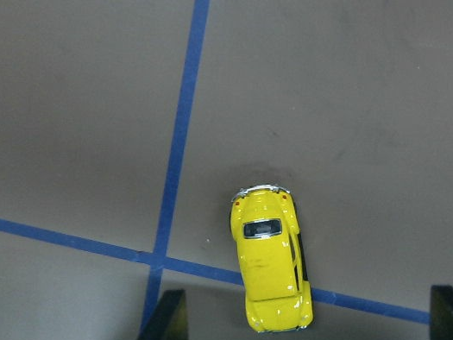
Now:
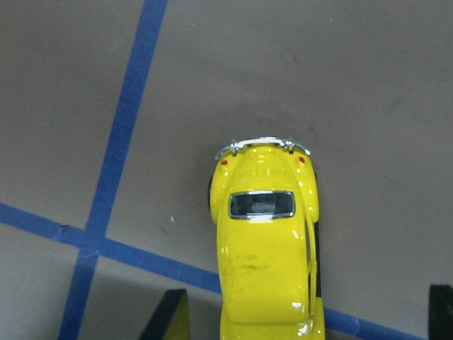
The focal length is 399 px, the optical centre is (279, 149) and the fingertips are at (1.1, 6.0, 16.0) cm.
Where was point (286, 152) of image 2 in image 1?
[274, 193]
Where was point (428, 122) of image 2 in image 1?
[363, 163]
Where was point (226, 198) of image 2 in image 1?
[240, 225]
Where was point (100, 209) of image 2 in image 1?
[161, 239]
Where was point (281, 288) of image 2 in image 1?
[278, 277]
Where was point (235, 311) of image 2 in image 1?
[253, 293]
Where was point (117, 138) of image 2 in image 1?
[168, 193]
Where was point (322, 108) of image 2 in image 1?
[294, 161]
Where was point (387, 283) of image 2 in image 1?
[351, 268]
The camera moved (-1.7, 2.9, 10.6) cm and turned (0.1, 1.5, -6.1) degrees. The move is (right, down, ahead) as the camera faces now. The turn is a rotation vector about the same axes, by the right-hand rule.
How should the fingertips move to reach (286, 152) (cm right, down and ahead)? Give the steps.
Match in image 1: (274, 193)
Lens distortion: small
Corrected for the turn = (274, 193) rotated by (-0.1, -1.5, 6.1) degrees = (259, 192)
Shift in y = 192 - 152 = 40 px
Pixels from centre = 192 - 149 = 43 px
Depth = (focal length * move down - pixels from centre * move ahead) / shift = (399 * 2.9 - 43 * 10.6) / 40 = (1157.1 - 455.8) / 40 = 701.3 / 40 = 17.5 cm
Right of the camera = (x - centre x) * depth / focal length = (286 - 279) * 17.5 / 399 = 0.3 cm
Down from the camera = (y - centre y) * depth / focal length = (152 - 149) * 17.5 / 399 = 0.1 cm
Offset = (right, down, depth) - fingertips = (0.3, 0.1, 17.5) - (1.1, 6.0, 16.0) = (-0.8, -5.9, 1.5) cm
Would closing now pinch that exact spot? no
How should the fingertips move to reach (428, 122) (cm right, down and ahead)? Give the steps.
Match in image 1: (363, 163)
Lens distortion: small
Corrected for the turn = (363, 163) rotated by (-0.1, -1.5, 6.1) degrees = (350, 172)
Shift in x = 350 - 428 = -78 px
Pixels from centre = 350 - 279 = 71 px
Depth = (focal length * move right - pixels from centre * move ahead) / shift = (399 * (-1.7) - 71 * 10.6) / (-78) = (-678.3 - 752.6) / (-78) = -1430.9 / (-78) = 18.3 cm
Right of the camera = (x - centre x) * depth / focal length = (428 - 279) * 18.3 / 399 = 6.8 cm
Down from the camera = (y - centre y) * depth / focal length = (122 - 149) * 18.3 / 399 = -1.2 cm
Offset = (right, down, depth) - fingertips = (6.8, -1.2, 18.3) - (1.1, 6.0, 16.0) = (5.7, -7.2, 2.3) cm
Would closing now pinch that exact spot? no
